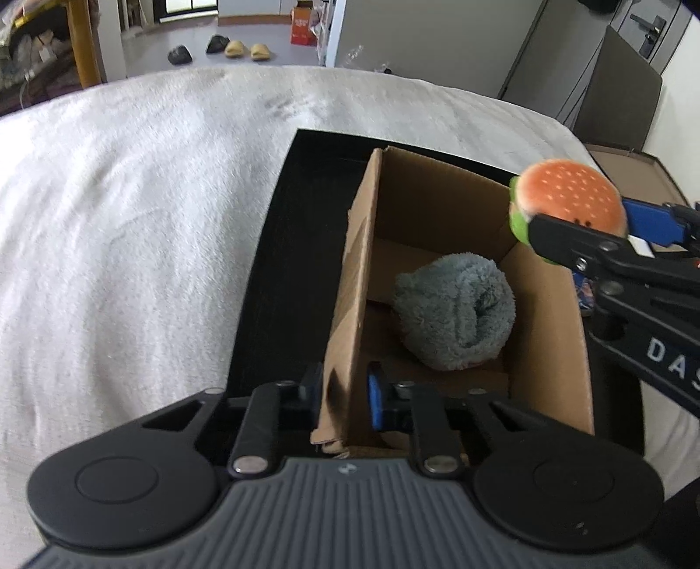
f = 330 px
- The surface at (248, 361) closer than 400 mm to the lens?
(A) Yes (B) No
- A
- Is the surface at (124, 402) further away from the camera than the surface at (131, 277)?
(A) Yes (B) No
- B
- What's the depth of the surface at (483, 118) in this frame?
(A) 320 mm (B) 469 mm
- B
